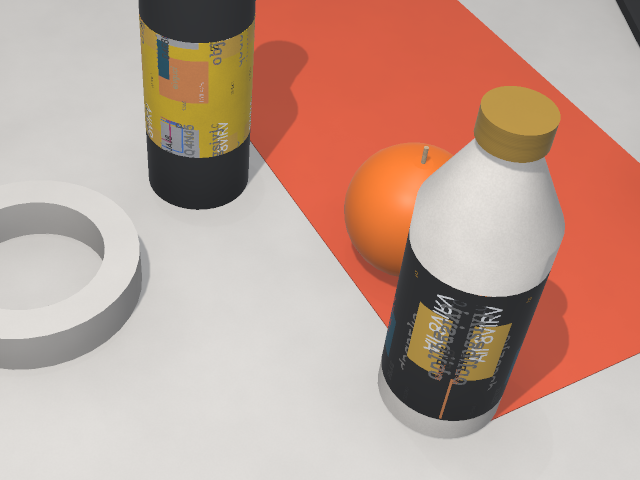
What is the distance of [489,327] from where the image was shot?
393 mm

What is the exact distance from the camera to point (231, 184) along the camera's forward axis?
54.7cm

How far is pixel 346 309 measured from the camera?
50.6 centimetres

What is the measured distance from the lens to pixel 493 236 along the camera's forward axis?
1.189 feet

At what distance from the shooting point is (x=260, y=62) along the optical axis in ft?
2.15

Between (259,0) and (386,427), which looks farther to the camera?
(259,0)

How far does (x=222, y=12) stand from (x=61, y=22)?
0.840ft

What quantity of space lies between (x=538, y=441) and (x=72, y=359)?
0.23m

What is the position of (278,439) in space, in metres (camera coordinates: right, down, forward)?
(-0.020, 0.095, 0.445)

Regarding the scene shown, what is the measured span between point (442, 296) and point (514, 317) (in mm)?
33

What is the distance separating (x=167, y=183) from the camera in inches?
21.28

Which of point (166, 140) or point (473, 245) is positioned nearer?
point (473, 245)

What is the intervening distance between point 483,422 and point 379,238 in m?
0.11

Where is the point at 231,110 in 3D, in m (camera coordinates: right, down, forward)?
(-0.048, -0.070, 0.507)

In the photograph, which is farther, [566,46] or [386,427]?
[566,46]

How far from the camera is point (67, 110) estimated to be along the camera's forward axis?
60.3 cm

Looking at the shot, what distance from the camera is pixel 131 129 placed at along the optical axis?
1.952ft
